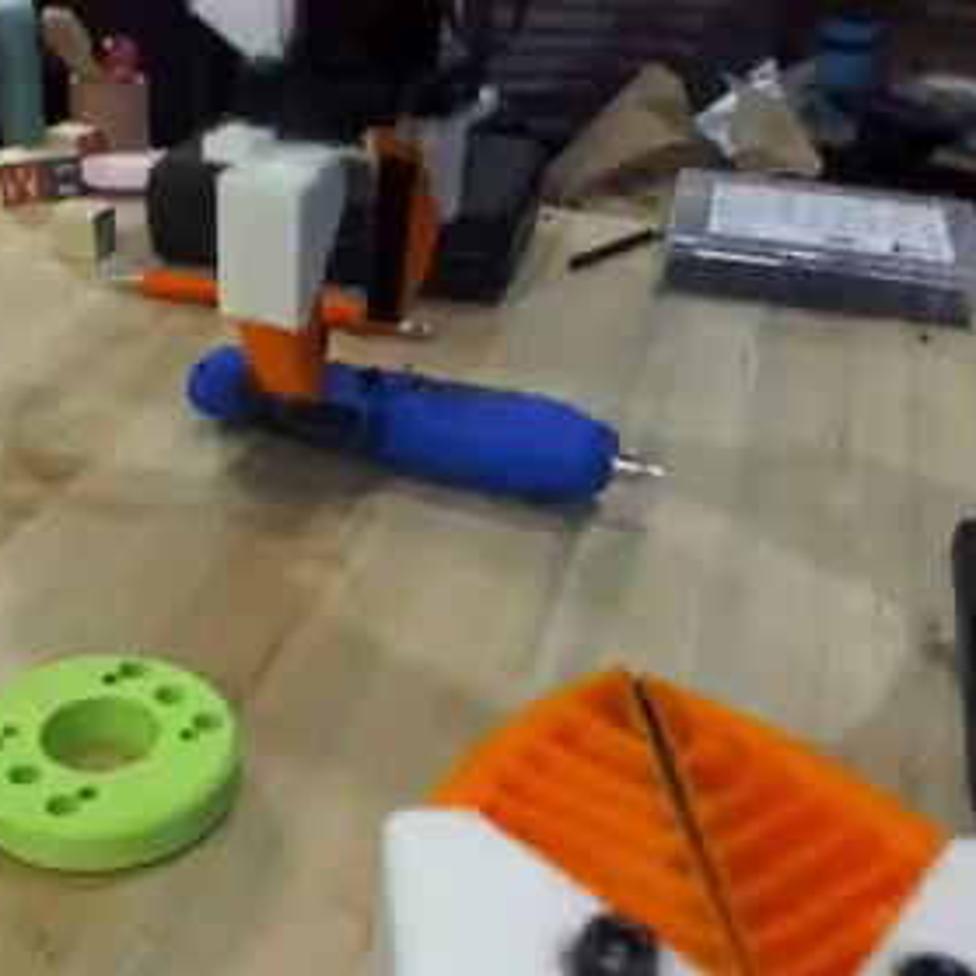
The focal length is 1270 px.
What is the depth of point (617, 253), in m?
0.86
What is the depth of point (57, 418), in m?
0.63
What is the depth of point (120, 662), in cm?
43.4
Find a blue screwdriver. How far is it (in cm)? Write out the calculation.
Location: (505, 442)
Endpoints: (189, 379), (662, 474)
Span in pixels = sqrt((662 - 189)^2 + (474 - 379)^2) = 482 px
Physical span: about 22.8 cm
Depth = focal length * physical span / span in pixels = 1270 * 22.8 / 482 = 60.1 cm
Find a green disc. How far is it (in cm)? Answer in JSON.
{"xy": [103, 739], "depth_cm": 42.0}
